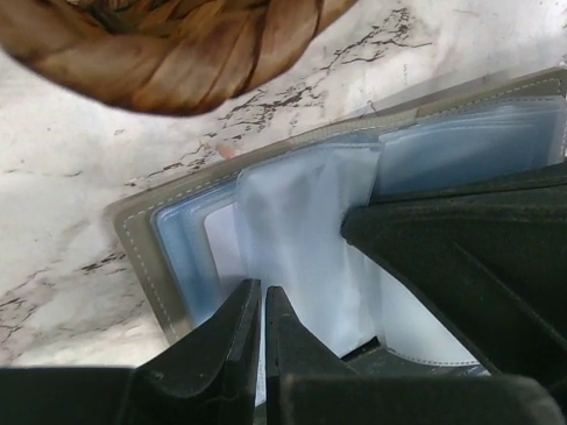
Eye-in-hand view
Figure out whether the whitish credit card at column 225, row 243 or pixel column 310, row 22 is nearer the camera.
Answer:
Pixel column 310, row 22
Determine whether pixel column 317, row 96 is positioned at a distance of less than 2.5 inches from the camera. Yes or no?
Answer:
No
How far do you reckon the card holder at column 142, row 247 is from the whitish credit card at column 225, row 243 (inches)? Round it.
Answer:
1 inch
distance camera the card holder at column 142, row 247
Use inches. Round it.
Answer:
6 inches
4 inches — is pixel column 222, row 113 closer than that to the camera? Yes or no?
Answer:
No
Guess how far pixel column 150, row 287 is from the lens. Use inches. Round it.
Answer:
6 inches
